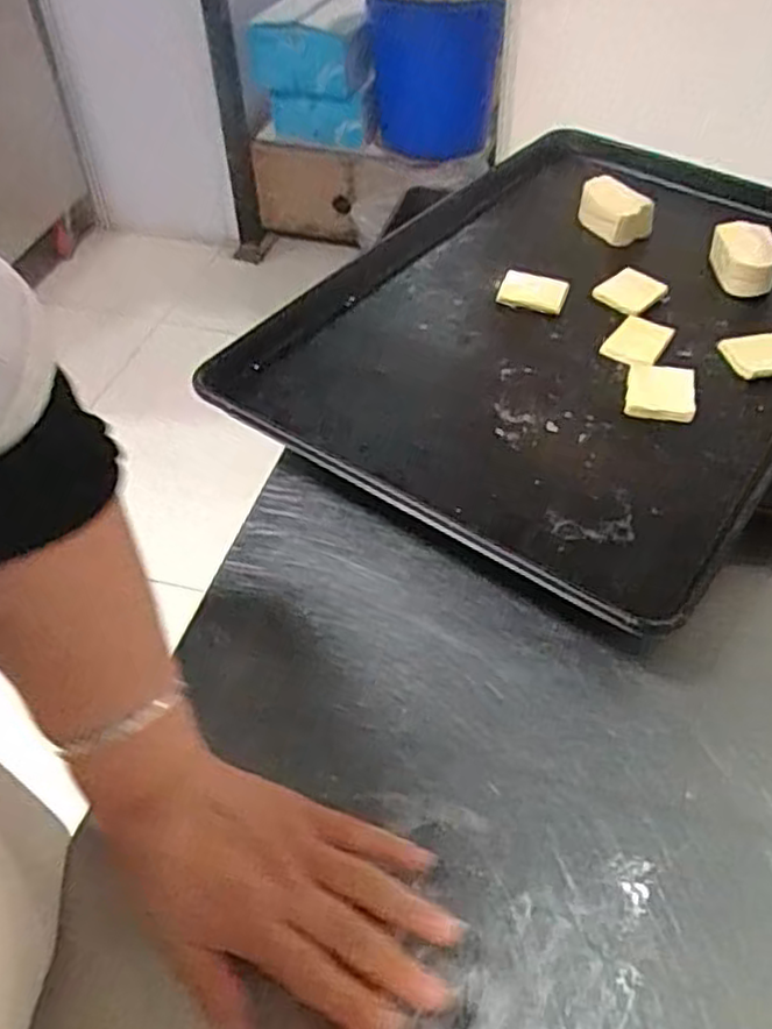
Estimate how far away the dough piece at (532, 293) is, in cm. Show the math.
Opposite edges: (498, 286), (566, 299)
True size ≈ 6.3 cm
Apparent size = sqrt((566 - 498)^2 + (299 - 286)^2) = 69 px
Focal length ≈ 820 px
Depth = focal length * true size / apparent size = 820 * 6.3 / 69 = 74.9 cm
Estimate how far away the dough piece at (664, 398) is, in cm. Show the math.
Opposite edges: (624, 394), (695, 394)
True size ≈ 5.7 cm
Apparent size = 695 - 624 = 71 px
Depth = focal length * true size / apparent size = 820 * 5.7 / 71 = 65.8 cm
